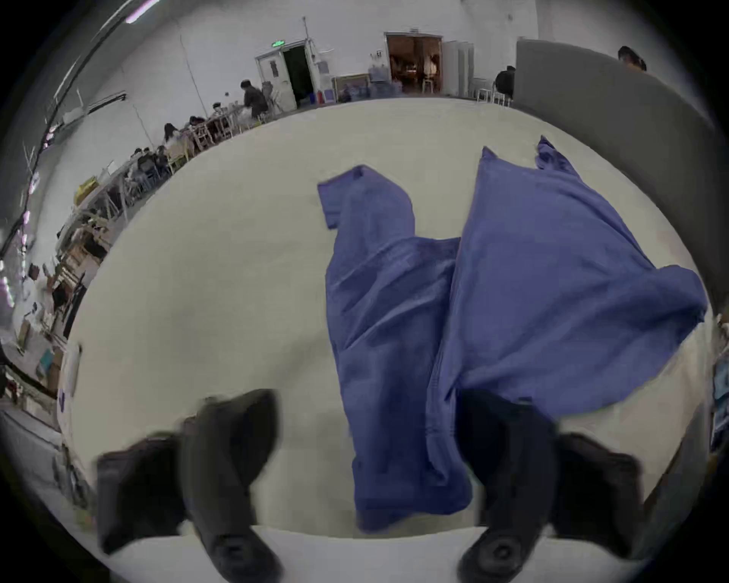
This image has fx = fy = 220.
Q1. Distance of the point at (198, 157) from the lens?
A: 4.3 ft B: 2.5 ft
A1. B: 2.5 ft

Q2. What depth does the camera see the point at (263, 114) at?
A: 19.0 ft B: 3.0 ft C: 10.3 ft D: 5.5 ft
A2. C: 10.3 ft

